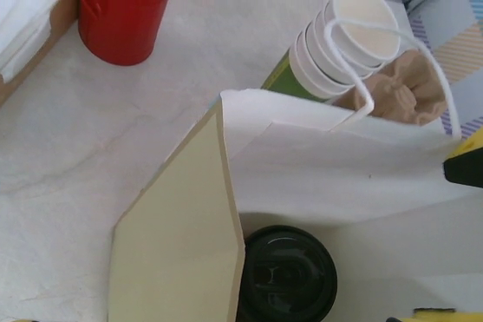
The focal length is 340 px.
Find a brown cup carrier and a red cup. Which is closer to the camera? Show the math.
Brown cup carrier: pixel (405, 89), depth ≈ 47.6 cm
Red cup: pixel (118, 29), depth ≈ 35.3 cm
Comparison: 35.3 < 47.6
Closer to the camera: red cup
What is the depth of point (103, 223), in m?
0.357
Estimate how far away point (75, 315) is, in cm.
32.6
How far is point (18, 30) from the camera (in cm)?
31.1
